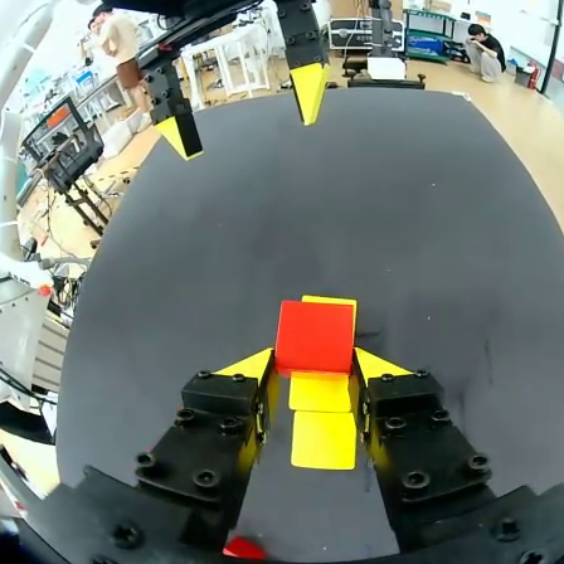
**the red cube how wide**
Around 1.2 inches.

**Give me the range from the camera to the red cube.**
Around 4.1 inches.

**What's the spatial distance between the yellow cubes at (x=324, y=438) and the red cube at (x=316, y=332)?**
Around 2.2 inches.

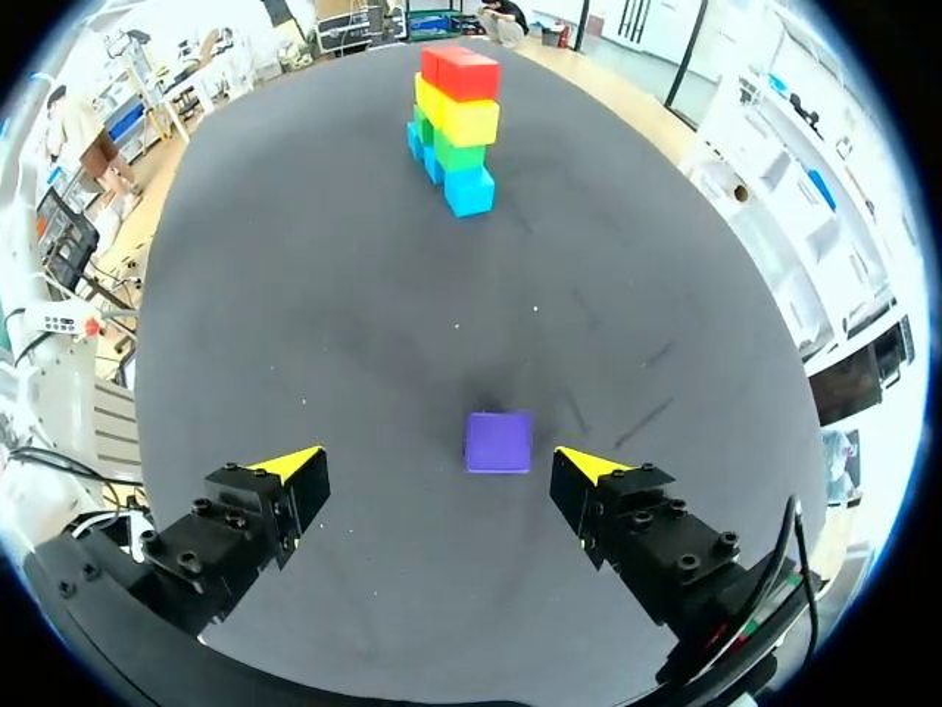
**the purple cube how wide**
Around 1.3 inches.

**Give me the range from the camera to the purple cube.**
Around 5.6 inches.

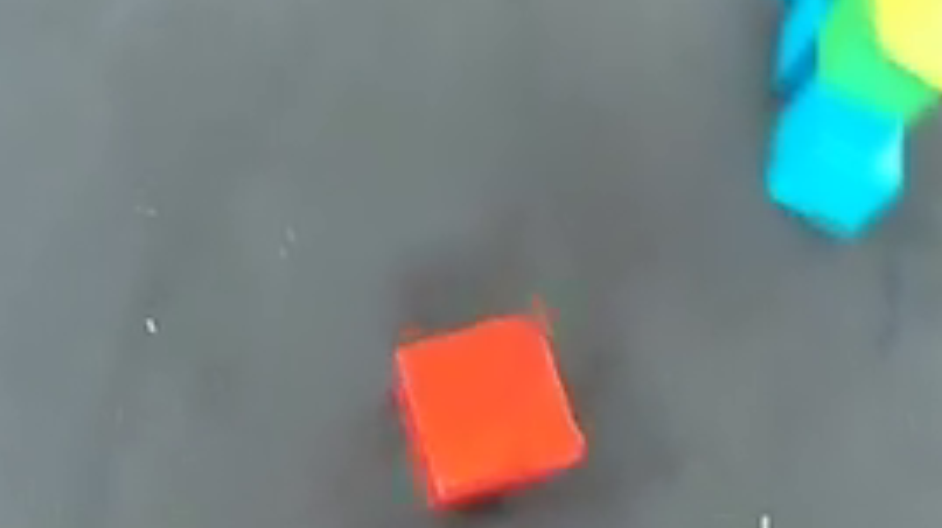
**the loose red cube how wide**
Around 1.3 inches.

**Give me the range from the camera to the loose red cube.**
Around 5.8 inches.

